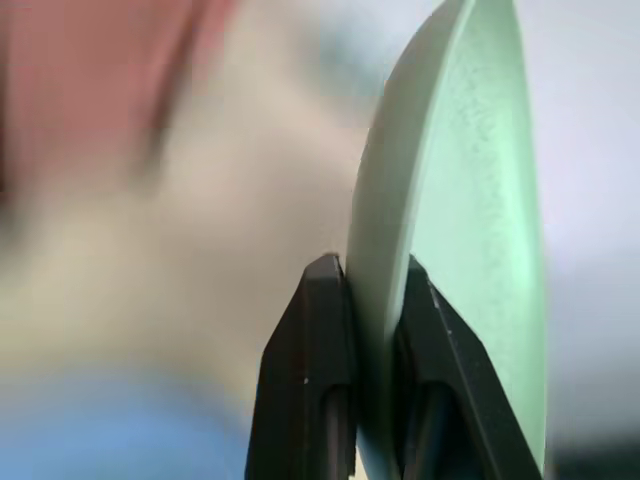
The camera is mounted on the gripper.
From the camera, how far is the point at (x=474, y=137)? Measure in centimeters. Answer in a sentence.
The depth of the point at (x=474, y=137) is 18 centimeters.

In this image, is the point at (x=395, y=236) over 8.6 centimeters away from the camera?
No.

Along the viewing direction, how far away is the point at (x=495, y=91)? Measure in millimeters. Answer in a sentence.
Seen from the camera, the point at (x=495, y=91) lies at a depth of 173 millimeters.

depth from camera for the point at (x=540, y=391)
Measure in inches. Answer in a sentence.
The distance between the lens and the point at (x=540, y=391) is 9 inches.

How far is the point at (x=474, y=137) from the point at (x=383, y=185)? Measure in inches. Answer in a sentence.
Taking depth into account, the point at (x=474, y=137) and the point at (x=383, y=185) are 5 inches apart.

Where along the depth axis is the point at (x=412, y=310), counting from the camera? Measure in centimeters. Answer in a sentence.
The distance from the camera to the point at (x=412, y=310) is 7 centimeters.

